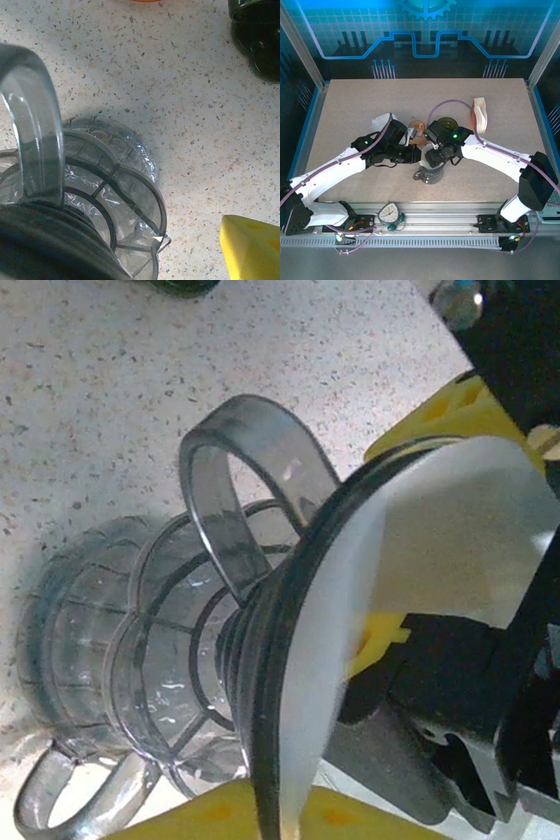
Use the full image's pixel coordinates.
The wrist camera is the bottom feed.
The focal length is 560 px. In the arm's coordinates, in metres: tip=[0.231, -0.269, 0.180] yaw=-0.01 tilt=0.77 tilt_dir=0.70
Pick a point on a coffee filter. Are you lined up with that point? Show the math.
Coffee filter: at (443, 534)
Where the gripper would land if it went straight down: (109, 727)
Gap right in the image: about 0.031 m
Gap up in the image: about 0.048 m
Image right, in the arm's axes = (cos(yaw), sin(yaw)) = (cos(-0.01), sin(-0.01)) = (1.000, -0.010)
Image up, in the arm's axes = (-sin(yaw), cos(yaw)) = (0.010, 1.000)
Move = gap right * image right + gap up * image up = 0.031 * (1.000, -0.010) + 0.048 * (0.010, 1.000) = (0.031, 0.048) m
Goal = tip + move = (0.231, -0.269) + (0.031, 0.048) = (0.262, -0.221) m
Length of the move = sqrt(0.031^2 + 0.048^2) = 0.057 m
Lined up (within 0.02 m)? 0.057 >= 0.02, so no
